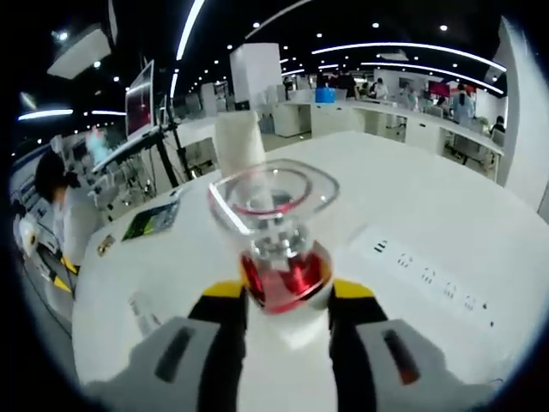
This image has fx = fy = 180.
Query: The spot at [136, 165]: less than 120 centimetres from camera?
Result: no
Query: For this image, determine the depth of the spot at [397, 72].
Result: 341 centimetres
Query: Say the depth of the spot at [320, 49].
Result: 408 centimetres
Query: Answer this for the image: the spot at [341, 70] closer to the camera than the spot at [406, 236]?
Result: no
